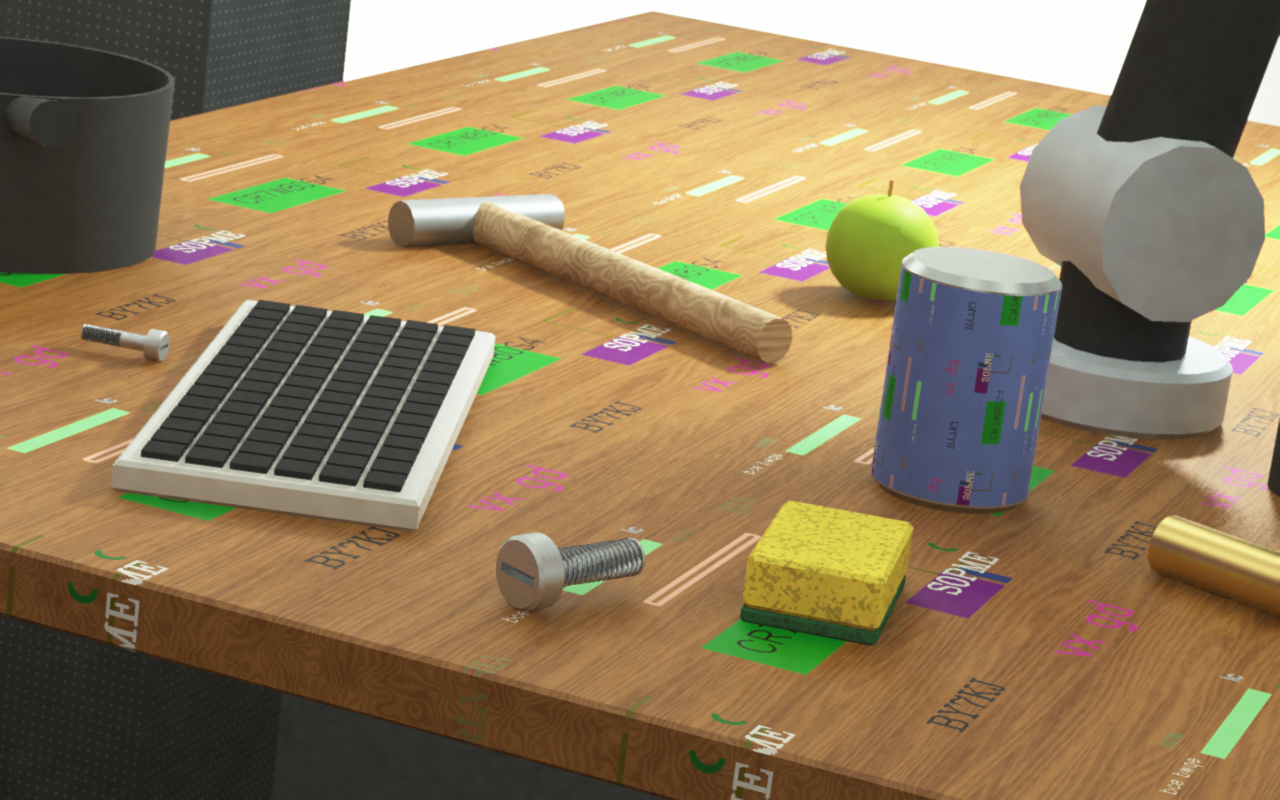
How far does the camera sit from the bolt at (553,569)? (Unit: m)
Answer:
1.25 metres
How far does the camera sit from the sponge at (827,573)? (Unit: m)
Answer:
1.27 metres
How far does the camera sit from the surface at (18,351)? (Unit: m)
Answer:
1.53 metres
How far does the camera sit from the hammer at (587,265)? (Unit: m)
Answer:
1.78 metres
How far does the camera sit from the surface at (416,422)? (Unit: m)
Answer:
1.44 metres
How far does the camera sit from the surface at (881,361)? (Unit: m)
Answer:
1.72 metres
